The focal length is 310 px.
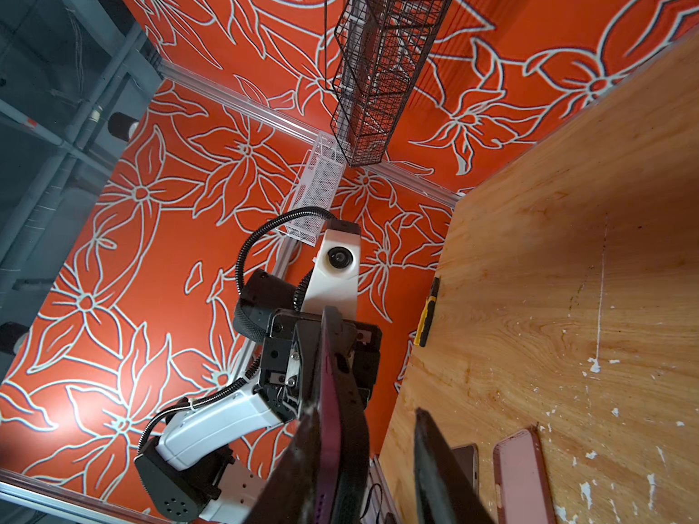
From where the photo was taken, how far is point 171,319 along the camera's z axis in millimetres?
840

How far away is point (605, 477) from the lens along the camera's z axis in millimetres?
257

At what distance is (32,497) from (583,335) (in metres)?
1.131

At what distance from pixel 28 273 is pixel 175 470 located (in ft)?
8.398

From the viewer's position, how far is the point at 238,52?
0.718 meters

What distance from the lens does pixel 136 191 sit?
0.869m

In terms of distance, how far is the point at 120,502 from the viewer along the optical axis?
30.81 inches

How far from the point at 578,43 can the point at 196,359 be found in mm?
994

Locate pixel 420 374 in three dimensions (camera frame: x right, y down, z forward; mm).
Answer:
(171, 251, 729)

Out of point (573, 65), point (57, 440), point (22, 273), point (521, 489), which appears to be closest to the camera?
point (521, 489)

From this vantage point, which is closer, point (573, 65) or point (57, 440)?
point (573, 65)

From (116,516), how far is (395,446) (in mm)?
660

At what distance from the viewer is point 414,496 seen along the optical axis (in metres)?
0.564

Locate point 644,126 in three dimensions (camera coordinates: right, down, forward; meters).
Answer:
(0.349, -0.149, 0.334)

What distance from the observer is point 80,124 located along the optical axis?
7.134ft

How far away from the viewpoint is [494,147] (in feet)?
2.192

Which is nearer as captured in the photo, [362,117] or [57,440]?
[362,117]
